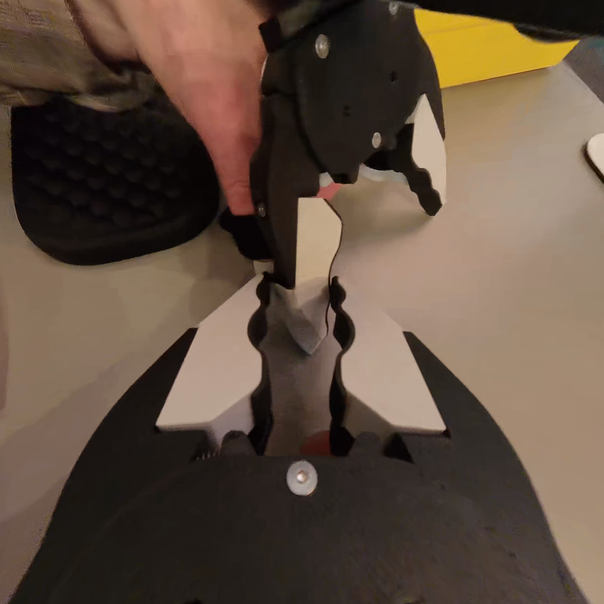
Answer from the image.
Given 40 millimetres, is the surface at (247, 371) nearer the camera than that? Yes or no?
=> No
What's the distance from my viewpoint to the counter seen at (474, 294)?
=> 7.4 inches
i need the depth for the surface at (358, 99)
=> 3.9 inches
